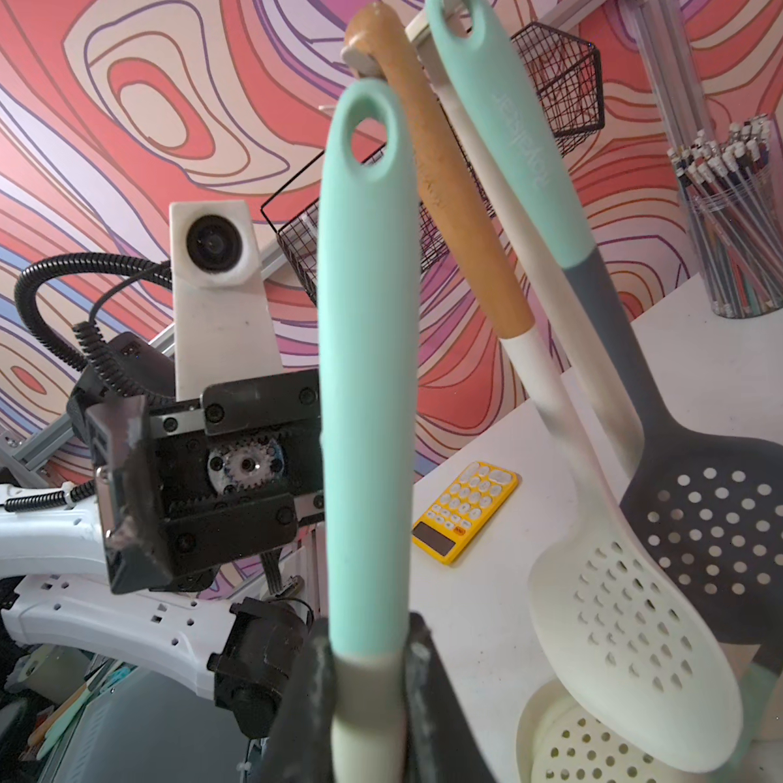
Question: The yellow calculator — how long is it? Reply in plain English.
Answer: I make the yellow calculator about 5.4 in.

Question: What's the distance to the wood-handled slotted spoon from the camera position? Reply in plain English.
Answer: It's about 9.4 in away.

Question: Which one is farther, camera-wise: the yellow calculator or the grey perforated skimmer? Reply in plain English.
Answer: The yellow calculator sits farther back.

